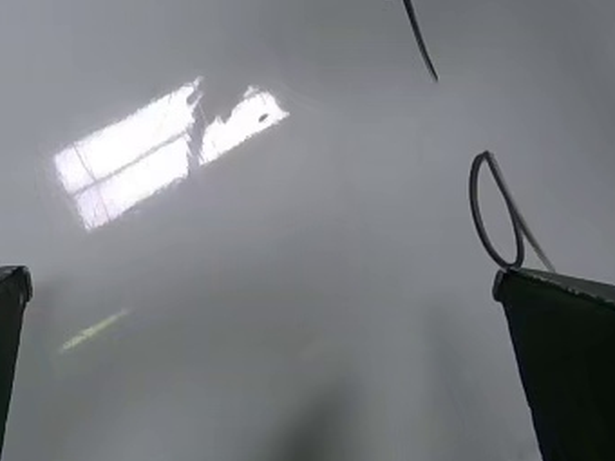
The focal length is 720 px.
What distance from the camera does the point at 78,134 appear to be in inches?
5.20

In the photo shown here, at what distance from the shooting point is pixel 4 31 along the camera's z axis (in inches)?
5.11

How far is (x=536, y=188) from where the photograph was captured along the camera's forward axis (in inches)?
6.95

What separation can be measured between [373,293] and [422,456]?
0.034m

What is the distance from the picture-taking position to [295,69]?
157 mm

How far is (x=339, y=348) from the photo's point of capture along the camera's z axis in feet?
0.476

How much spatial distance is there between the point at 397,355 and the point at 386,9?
0.265ft

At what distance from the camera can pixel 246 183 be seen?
14.6 cm

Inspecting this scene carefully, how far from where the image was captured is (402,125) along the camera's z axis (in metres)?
0.165

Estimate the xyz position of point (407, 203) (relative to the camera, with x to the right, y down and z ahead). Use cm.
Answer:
(2.1, -0.6, 16.1)

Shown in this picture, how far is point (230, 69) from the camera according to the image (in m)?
0.150

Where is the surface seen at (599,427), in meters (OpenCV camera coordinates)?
(0.033, 0.022, 0.086)

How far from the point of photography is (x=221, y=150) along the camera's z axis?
5.71 inches

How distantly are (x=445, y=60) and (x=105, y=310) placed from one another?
10.1cm

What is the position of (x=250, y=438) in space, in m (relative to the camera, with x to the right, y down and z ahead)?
(-0.011, 0.039, 0.133)

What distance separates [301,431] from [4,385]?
6.4cm

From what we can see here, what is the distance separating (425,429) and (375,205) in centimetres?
4.7
